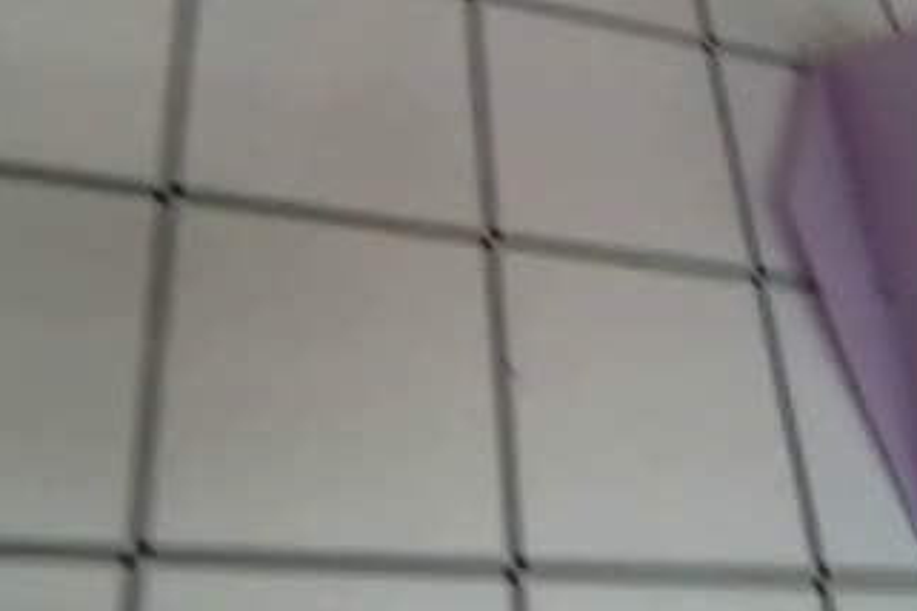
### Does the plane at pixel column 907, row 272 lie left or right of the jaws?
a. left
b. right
b.

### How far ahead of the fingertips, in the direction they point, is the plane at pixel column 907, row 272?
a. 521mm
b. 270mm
b.

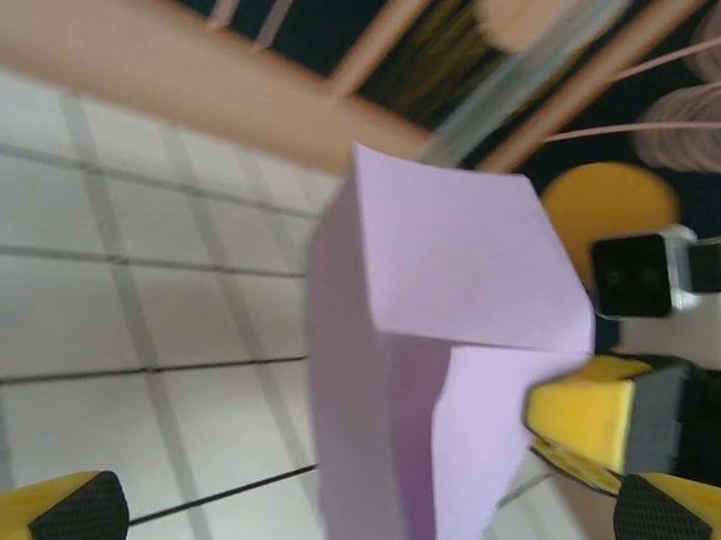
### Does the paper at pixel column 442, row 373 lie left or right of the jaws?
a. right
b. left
a.

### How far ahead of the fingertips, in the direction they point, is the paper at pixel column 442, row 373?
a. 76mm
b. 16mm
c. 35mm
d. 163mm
a.

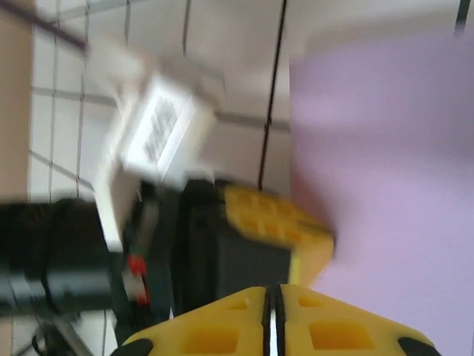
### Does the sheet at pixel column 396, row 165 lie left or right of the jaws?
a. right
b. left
a.

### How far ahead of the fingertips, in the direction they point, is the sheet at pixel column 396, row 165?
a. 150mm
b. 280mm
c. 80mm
c.

